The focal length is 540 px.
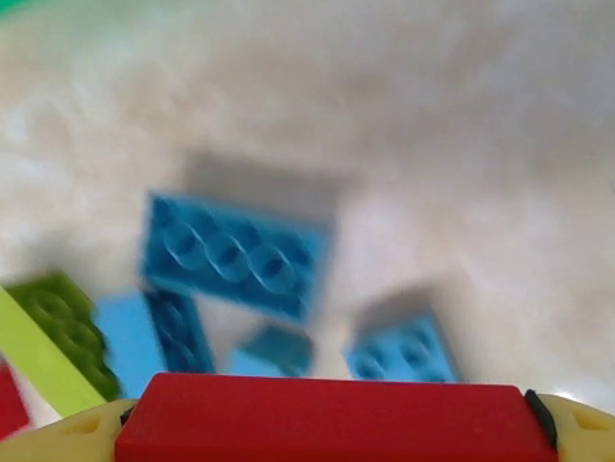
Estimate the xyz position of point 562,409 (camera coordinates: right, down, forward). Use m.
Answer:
(0.039, 0.027, 0.079)

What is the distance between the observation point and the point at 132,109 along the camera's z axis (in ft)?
0.689

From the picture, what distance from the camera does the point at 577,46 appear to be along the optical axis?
16.5cm

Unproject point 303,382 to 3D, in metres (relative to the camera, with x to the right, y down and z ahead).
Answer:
(-0.001, 0.023, 0.080)

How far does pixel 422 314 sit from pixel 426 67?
86 millimetres

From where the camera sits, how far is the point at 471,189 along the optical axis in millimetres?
179

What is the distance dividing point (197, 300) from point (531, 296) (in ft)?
0.407

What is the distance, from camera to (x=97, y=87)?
0.700ft

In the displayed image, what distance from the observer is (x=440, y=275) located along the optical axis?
18.5cm

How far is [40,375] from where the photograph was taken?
7.79 inches

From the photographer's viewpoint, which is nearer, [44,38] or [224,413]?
[224,413]

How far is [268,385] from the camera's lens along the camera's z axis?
3.14 inches

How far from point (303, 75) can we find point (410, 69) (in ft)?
0.124

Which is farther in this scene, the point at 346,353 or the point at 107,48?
the point at 107,48

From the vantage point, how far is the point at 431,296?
0.613ft

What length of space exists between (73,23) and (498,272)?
0.187 metres

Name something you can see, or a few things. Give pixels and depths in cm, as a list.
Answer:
- red brick [329, 455]: 6.6 cm

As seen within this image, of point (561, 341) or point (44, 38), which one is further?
point (44, 38)
